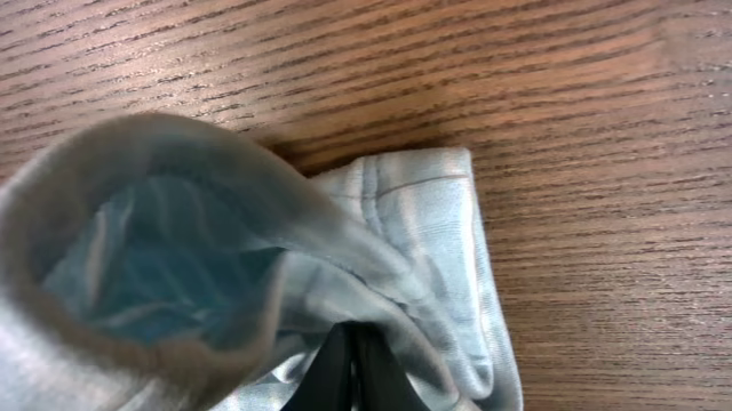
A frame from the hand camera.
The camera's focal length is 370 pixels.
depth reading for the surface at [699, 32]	6.5 cm.
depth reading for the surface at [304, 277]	8.9 cm.
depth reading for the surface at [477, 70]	7.3 cm.
